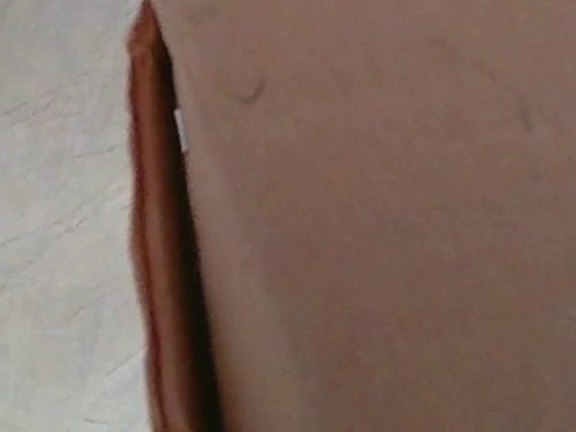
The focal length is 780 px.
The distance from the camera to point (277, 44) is 7.1 centimeters.
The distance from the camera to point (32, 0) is 20.8 centimeters.
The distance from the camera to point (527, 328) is 5.8 centimeters.
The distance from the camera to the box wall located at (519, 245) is 6.1 centimeters.
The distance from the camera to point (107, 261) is 27.4 centimeters.
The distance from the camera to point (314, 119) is 6.7 centimeters.
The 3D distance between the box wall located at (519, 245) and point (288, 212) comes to 1.8 centimeters.
